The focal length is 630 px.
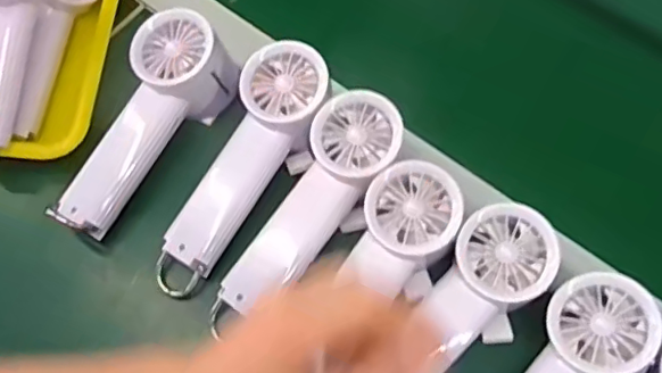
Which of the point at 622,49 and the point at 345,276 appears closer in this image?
the point at 345,276

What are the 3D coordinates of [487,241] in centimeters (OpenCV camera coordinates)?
(10.2, 3.6, 41.4)

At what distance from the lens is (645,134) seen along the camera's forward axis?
0.719m

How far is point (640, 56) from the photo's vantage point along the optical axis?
71.6 cm

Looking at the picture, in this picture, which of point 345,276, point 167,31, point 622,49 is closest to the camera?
point 345,276

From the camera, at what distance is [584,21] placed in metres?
0.741

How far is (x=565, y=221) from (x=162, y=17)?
537mm

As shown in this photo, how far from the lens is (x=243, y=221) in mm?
461

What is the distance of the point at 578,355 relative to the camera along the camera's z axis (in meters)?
0.385

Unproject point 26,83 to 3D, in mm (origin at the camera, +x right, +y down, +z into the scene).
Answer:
(-233, -79, 486)

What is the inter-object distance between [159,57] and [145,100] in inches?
1.35

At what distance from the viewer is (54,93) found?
20.35 inches

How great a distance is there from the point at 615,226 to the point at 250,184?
1.575 feet

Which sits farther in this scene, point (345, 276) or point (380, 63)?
point (380, 63)

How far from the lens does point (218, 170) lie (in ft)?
1.509

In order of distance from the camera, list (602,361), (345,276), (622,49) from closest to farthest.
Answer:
(602,361) < (345,276) < (622,49)

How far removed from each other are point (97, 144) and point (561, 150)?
21.38 inches

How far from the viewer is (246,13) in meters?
0.731

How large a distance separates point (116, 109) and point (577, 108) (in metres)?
0.536

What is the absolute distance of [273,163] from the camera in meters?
0.463

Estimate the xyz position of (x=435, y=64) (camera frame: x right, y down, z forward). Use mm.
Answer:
(130, -153, 794)

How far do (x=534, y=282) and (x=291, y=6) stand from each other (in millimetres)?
478

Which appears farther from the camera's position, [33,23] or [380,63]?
[380,63]
